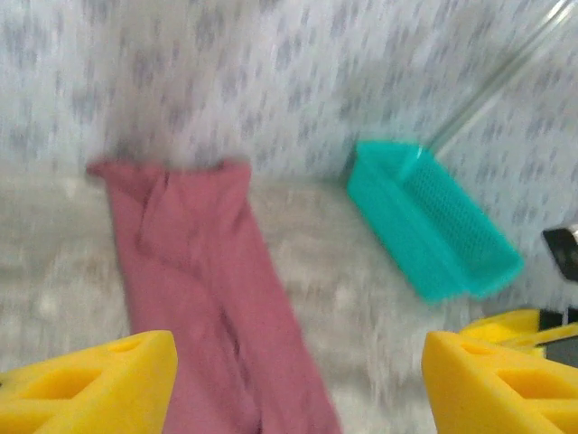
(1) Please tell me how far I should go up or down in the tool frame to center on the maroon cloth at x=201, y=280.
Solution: down 18.8 cm
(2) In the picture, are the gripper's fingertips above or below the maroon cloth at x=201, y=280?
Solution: below
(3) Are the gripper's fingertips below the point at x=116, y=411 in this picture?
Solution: no
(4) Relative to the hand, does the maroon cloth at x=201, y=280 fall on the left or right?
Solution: left
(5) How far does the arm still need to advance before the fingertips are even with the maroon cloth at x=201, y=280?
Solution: 29.2 cm
